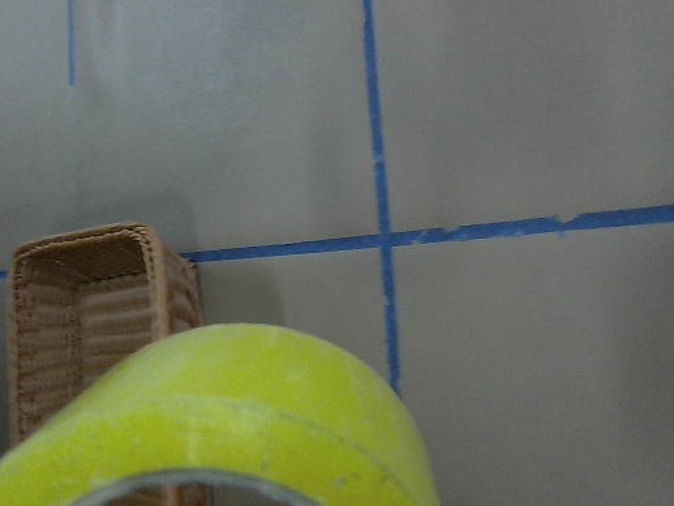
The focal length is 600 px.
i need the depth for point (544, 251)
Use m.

0.378m.

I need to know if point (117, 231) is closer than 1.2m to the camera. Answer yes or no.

Yes.

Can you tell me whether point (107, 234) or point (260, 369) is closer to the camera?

Point (260, 369).

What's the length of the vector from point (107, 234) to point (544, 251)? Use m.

0.367m.

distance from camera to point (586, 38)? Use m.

0.363m.

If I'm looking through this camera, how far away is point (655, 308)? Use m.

0.341m.

